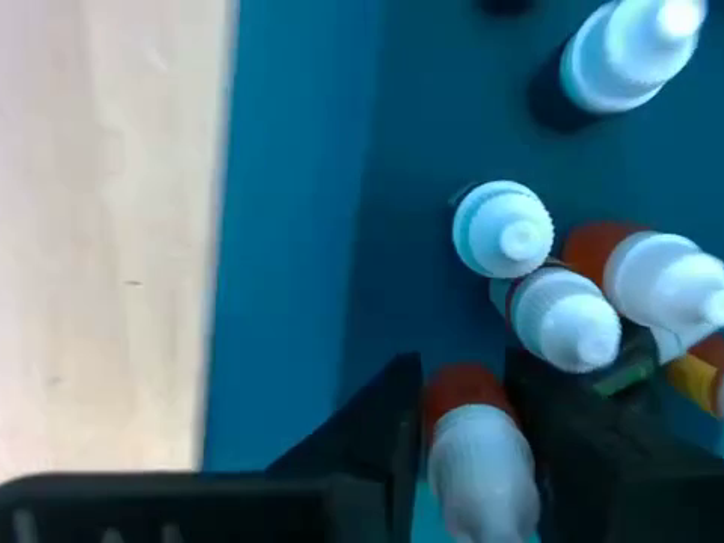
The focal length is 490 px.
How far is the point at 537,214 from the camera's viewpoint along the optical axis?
0.299 ft

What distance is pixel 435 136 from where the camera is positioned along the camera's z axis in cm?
11.9

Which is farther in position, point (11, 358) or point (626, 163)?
point (11, 358)

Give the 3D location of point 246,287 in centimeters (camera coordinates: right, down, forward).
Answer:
(-2.9, 0.4, 13.0)

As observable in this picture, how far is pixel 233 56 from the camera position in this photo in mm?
121

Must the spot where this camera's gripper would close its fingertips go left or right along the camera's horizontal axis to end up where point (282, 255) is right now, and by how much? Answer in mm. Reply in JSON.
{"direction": "left", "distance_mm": 41}

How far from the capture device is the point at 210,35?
122 mm

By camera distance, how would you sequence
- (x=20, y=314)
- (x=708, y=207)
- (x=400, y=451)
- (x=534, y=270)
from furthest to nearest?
(x=20, y=314) > (x=708, y=207) > (x=534, y=270) > (x=400, y=451)

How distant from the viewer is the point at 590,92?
91 mm

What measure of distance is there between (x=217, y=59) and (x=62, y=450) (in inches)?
4.70

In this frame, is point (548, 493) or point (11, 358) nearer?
point (548, 493)

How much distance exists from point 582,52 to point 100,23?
0.112 m

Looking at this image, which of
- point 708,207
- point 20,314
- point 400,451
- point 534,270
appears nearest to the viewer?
point 400,451

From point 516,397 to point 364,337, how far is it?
0.049 metres

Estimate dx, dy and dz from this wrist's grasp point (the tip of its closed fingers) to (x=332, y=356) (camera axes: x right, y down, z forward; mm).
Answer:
(-29, 2, 23)

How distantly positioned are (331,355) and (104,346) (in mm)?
64

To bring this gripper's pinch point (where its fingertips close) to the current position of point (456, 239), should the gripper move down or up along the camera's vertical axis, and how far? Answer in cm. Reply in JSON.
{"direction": "up", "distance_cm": 2.7}

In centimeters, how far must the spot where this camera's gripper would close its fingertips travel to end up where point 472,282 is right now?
2.5

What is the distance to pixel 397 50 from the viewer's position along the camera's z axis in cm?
11.6

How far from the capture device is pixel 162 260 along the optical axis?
13.4cm

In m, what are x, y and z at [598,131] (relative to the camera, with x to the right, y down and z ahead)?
(0.058, -0.034, 0.115)

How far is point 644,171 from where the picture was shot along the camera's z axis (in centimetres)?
11.5

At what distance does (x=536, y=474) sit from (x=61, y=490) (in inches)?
2.68

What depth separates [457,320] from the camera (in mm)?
125

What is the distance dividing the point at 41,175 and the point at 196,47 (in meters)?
0.053

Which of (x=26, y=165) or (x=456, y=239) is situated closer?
(x=456, y=239)

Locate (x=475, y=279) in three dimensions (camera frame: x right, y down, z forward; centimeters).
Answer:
(2.9, 0.2, 12.4)
